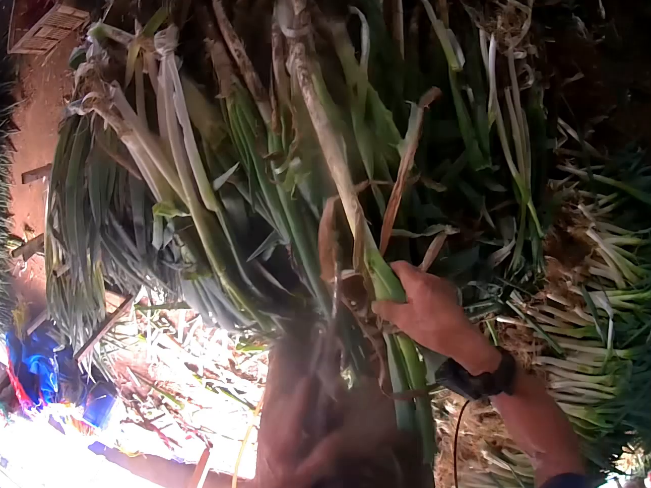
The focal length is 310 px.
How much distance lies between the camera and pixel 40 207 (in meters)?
1.116

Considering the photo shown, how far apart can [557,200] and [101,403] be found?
8.567 ft

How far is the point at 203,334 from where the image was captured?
132.1cm

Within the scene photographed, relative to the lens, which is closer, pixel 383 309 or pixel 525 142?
pixel 383 309

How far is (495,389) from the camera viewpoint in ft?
0.913

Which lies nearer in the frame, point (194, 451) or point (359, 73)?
point (359, 73)

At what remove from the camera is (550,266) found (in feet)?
2.951

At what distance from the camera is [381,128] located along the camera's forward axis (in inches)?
19.37

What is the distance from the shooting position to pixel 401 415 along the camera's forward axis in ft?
1.342

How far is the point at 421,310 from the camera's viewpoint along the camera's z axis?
330 millimetres

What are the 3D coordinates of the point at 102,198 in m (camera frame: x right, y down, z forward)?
(-0.488, -0.103, 0.548)

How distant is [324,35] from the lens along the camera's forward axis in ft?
1.558

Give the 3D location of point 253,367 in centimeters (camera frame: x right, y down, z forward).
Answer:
(-33.8, 58.3, 135.5)

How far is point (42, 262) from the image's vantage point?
1.183m

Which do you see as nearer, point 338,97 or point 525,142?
point 338,97

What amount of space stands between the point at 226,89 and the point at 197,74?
9.5 centimetres

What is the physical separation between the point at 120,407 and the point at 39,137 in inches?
67.27

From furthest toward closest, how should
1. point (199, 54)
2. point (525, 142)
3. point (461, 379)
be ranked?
point (525, 142), point (199, 54), point (461, 379)

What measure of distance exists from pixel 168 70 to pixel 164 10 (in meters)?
0.139

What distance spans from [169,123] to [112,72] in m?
0.182

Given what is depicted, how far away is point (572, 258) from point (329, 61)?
1.031 metres

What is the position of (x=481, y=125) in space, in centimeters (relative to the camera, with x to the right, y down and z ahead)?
(32.3, -24.7, 55.1)

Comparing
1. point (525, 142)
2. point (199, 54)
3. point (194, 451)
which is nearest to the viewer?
point (199, 54)
